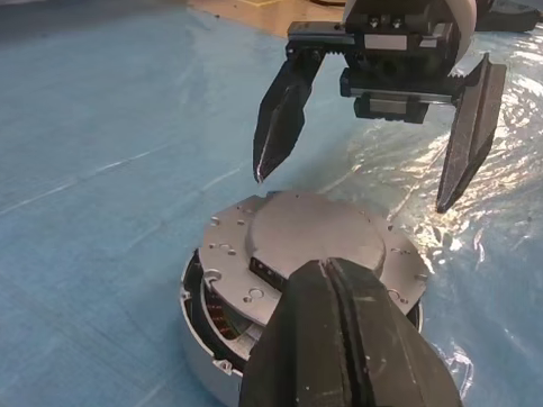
the spot at pixel [498, 324] vs the spot at pixel [38, 378], which is further away The spot at pixel [498, 324].
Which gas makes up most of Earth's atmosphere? Nitrogen
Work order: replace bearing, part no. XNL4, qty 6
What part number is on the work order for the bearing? The bearing's part number is XNL4.
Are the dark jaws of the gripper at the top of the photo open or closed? Open, spread apart
what is the distance from camera to the spot at pixel [178, 57] minus the distance to the point near [220, 320]
Roughly is fine. 34 centimeters.
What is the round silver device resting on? It's resting on a surface covered with shiny blue plastic sheeting.
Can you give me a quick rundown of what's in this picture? A two-jawed robot gripper hangs above a round silver device on a blue plastic-covered surface, with another dark gripper in the foreground.
I want the depth gap: how far behind the spot at pixel [364, 2] is the spot at pixel [134, 127]? Roughly is fine. 14 centimeters.
